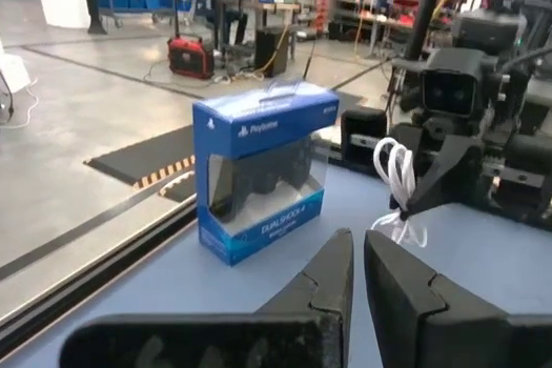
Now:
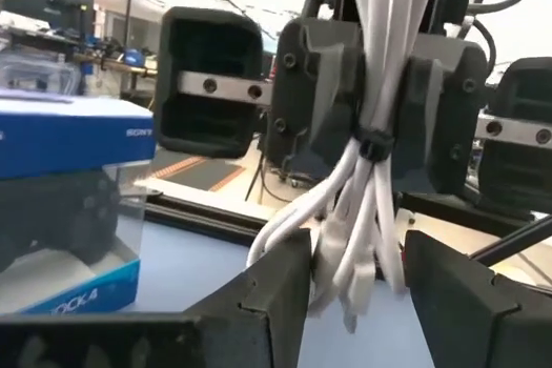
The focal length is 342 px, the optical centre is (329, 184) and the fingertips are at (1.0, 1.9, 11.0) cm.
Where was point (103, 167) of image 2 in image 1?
[309, 134]
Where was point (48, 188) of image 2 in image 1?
[285, 148]
